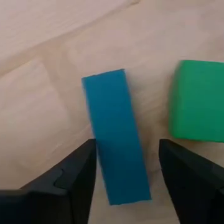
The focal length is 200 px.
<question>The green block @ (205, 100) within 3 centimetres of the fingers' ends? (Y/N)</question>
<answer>N.</answer>
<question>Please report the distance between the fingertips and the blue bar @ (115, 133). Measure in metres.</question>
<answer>Roughly 0.011 metres.</answer>
